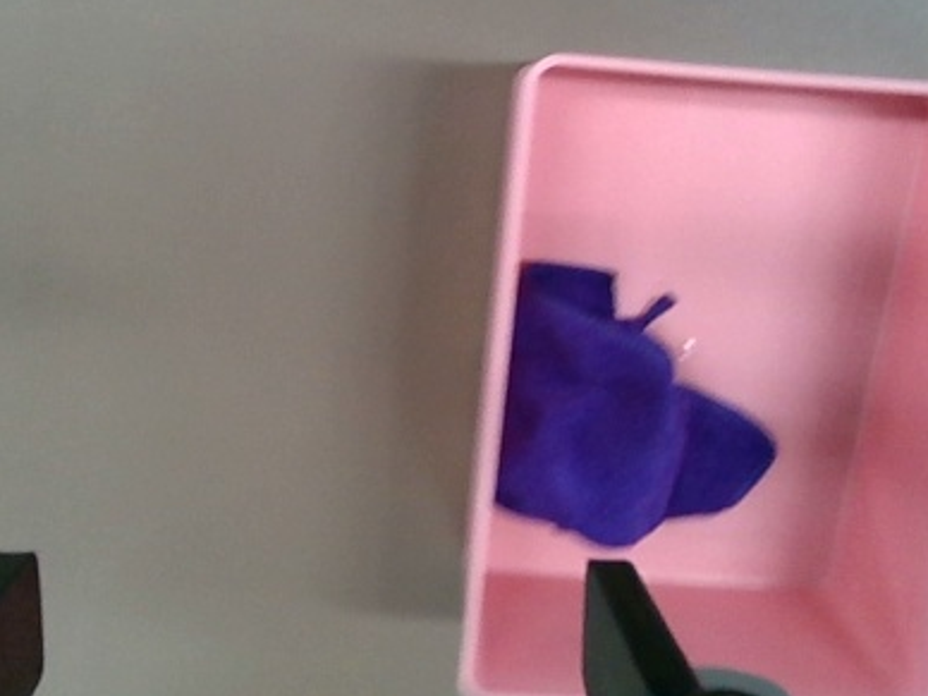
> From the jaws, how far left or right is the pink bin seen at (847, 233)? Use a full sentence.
Compared with the fingertips, the pink bin sits off to the side by 269 millimetres right.
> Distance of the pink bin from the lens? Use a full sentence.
Measured from the camera, the pink bin is 506 millimetres away.
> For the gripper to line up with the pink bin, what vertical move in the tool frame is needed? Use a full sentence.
Aligning the fingers with the pink bin, as seen in the wrist camera, takes a vertical move of 25 millimetres up.
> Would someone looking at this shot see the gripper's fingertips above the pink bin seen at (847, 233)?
No.
